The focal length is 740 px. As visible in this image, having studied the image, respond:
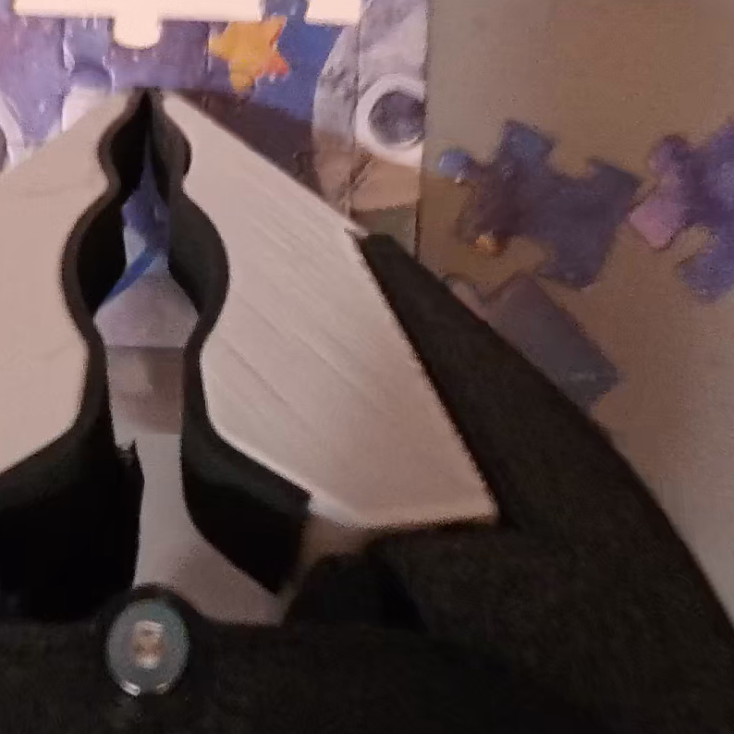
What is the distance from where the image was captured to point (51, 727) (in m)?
0.052

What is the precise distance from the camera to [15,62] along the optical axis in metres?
0.131

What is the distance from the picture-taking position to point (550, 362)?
18.2 cm

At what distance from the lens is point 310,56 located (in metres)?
0.148

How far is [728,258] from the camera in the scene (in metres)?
0.186

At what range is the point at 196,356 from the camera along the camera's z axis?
0.080m

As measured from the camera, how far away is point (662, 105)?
0.566ft

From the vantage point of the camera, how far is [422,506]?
7.4 centimetres
